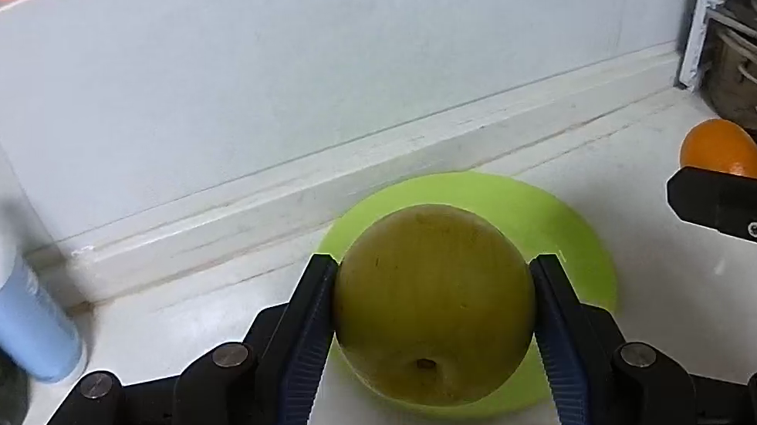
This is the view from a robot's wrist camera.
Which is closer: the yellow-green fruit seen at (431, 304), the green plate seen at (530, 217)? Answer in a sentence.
In this photo, of the yellow-green fruit seen at (431, 304) and the green plate seen at (530, 217), the one closer to the camera is the yellow-green fruit.
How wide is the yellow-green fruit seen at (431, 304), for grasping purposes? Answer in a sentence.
The yellow-green fruit seen at (431, 304) measures 1.8 inches across.
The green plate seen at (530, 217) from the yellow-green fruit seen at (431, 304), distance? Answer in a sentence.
Between the green plate seen at (530, 217) and the yellow-green fruit seen at (431, 304), the distance is 11.9 inches.
